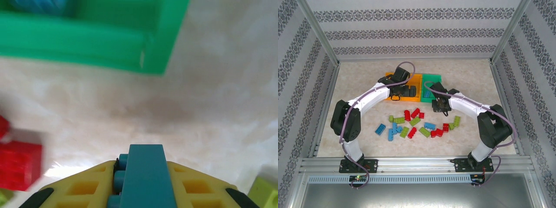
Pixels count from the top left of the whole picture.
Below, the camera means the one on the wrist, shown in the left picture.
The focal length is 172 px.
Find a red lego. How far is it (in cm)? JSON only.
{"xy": [17, 164], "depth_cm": 12.9}
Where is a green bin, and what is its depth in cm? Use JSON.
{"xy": [87, 41], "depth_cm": 9.1}
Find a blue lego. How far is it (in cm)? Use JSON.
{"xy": [143, 182], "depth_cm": 6.6}
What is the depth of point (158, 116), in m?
0.141
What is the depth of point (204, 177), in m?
0.071
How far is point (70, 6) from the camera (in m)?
0.120
